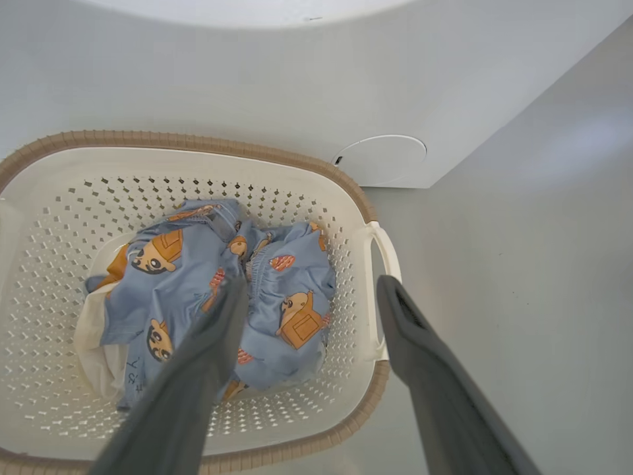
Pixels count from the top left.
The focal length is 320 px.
The actual distance between the spot at pixel (136, 233) and the clothes near (197, 263) is close to 11.0 cm.
The clothes near (197, 263) lies at roughly 25.9 cm from the camera.
The estimated distance from the spot at pixel (448, 284) to the spot at pixel (622, 154) is 56.2 cm.
